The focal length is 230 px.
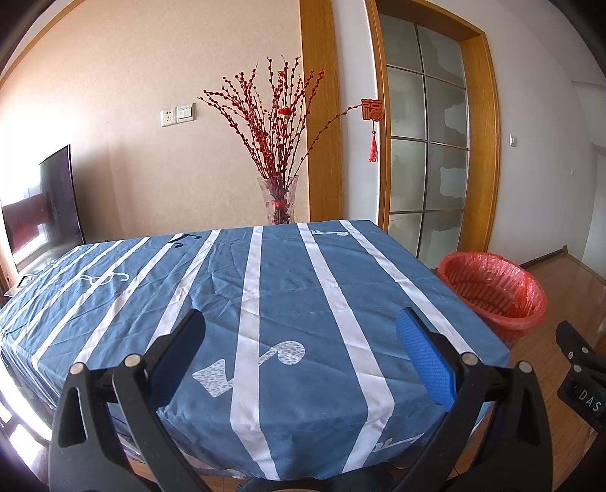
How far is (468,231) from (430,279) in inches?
62.36

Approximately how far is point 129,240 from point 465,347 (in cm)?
92.8

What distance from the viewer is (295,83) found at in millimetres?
853

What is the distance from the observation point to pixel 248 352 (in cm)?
25.3

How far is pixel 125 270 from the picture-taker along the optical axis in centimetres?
44.2

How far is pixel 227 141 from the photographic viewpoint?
0.93 m

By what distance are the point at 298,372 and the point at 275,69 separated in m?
1.11

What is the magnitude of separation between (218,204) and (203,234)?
42.6 cm

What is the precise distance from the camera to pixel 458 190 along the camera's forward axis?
1481 mm

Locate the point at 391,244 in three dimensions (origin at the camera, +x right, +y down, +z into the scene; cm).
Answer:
(21.9, -0.6, 53.4)

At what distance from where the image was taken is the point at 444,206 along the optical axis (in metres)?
1.52

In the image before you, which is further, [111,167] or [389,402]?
[111,167]

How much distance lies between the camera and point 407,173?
1382 millimetres

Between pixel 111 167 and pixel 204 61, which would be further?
pixel 111 167

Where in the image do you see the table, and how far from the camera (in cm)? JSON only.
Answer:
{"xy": [288, 288], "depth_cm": 38.4}

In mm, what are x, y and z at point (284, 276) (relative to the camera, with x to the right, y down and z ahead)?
(-30, 53, 420)

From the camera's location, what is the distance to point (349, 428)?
17.9cm

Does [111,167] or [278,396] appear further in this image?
[111,167]
